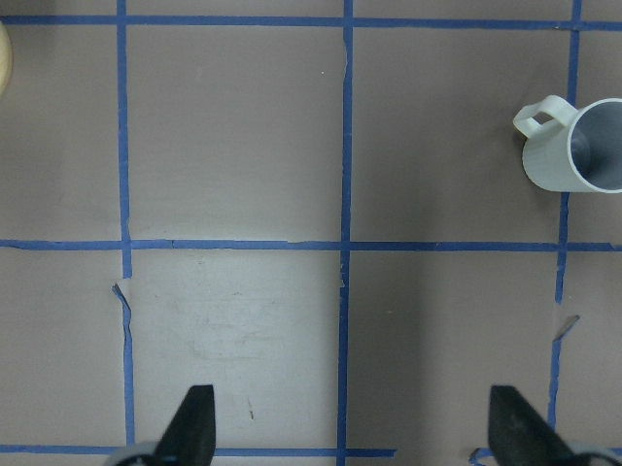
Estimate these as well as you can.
Estimate the sideways and vertical offset of the cup located at (570,165) from the gripper's line of sight. Round it. Answer: Right 8 inches and up 4 inches
How much further along its pointing direction must the tool tip go to reach the level of the cup located at (570,165)? Round it. Answer: Roughly 10 inches
